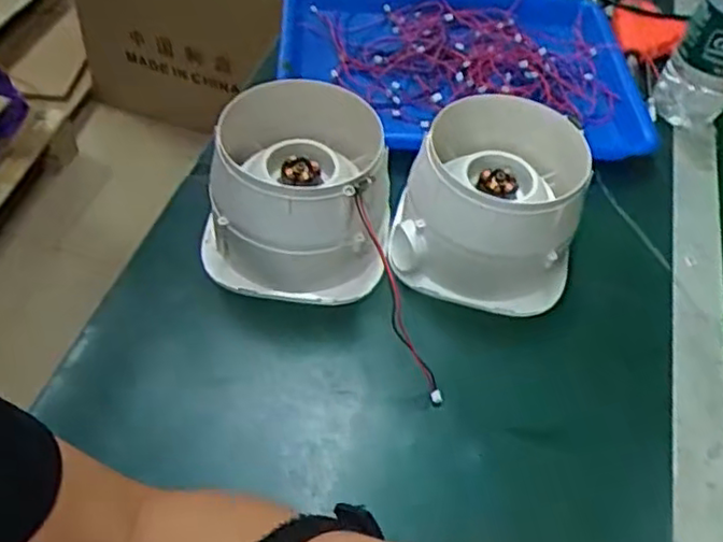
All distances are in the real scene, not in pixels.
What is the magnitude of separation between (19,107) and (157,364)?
47.64 inches

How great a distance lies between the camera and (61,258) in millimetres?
1416

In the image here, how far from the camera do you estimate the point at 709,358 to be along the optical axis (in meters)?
0.506

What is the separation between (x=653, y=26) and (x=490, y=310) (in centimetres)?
41.4

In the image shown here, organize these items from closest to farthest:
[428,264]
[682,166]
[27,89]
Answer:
1. [428,264]
2. [682,166]
3. [27,89]

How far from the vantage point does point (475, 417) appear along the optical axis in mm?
471

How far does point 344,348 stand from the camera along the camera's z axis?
0.487 m

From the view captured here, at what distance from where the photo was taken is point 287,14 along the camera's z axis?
2.330 feet

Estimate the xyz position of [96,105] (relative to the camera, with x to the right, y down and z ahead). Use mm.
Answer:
(-606, -378, 1627)

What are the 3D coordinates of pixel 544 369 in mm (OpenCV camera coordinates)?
(128, 69, 495)

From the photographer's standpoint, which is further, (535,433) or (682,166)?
(682,166)

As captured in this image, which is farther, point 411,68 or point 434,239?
point 411,68

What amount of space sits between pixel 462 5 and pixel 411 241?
0.361 meters

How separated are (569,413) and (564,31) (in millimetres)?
436

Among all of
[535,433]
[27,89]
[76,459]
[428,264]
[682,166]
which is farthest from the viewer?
[27,89]

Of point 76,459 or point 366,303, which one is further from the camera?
point 366,303

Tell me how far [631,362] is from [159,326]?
0.329 meters

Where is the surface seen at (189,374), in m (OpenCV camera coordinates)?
(-0.114, 0.069, 0.471)

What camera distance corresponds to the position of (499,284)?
51.0 cm

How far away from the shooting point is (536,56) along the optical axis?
702 millimetres

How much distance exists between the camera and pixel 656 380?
1.612 ft

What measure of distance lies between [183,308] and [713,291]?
0.398 m

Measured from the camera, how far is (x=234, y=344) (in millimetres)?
491
